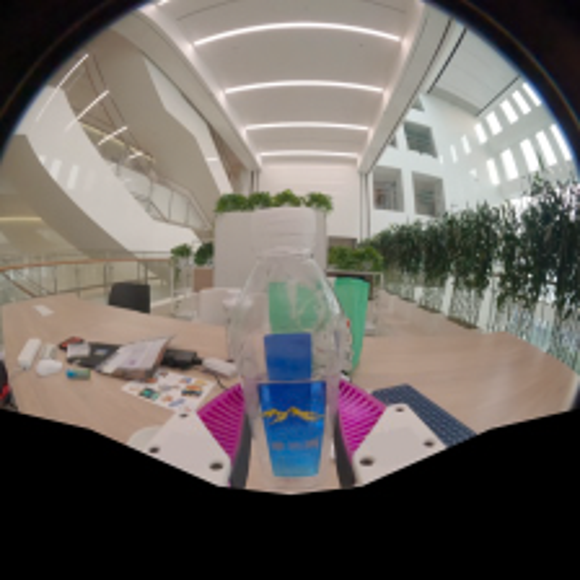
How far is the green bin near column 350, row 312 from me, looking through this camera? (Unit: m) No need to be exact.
0.57
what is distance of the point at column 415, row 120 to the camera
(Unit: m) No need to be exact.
4.29
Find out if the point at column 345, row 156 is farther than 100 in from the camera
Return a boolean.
true
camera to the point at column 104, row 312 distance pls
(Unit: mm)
972
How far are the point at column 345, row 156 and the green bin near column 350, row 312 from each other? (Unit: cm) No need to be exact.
845
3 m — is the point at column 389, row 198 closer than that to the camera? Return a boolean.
false
